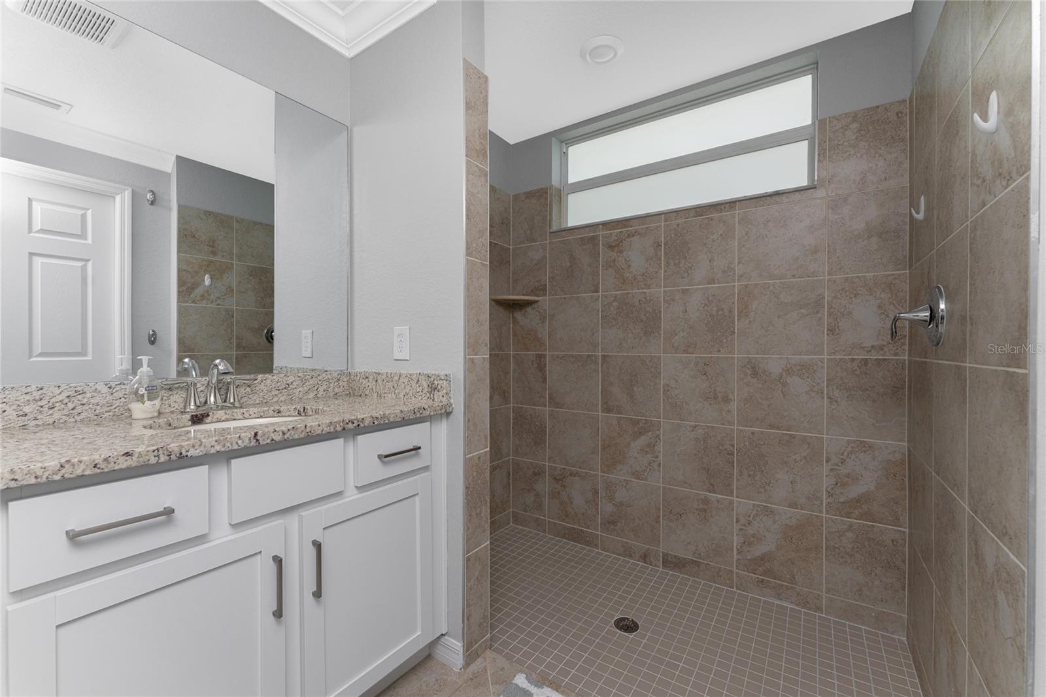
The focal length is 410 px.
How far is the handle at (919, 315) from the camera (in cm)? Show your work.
Endpoints: (937, 284), (937, 346)
Physical span ≈ 18.8 cm
Span in pixels = 346 − 284 = 62 px
Distance from the camera = focal length × physical span / span in pixels = 410 × 18.8 / 62 = 124.3 cm
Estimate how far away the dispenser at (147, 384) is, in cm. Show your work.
Endpoints: (145, 356), (144, 419)
Physical span ≈ 16.9 cm
Span in pixels = √((145 − 144)² + (419 − 356)²) = 63 px
Distance from the camera = focal length × physical span / span in pixels = 410 × 16.9 / 63 = 110.0 cm
